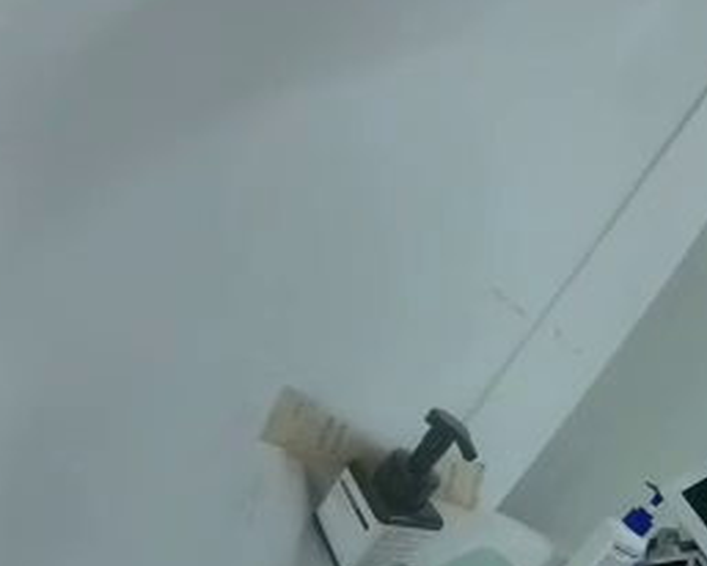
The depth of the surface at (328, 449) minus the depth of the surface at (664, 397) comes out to -0.195 m.
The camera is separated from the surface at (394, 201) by 0.361 m.
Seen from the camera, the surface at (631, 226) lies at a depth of 0.360 m.
